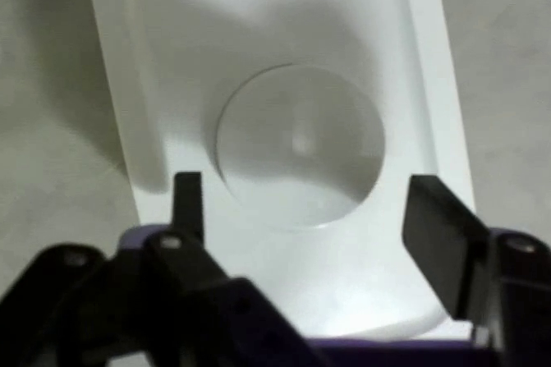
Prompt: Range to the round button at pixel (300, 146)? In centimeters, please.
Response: ~18.5 centimeters

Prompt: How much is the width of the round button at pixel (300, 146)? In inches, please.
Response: ~2.1 inches

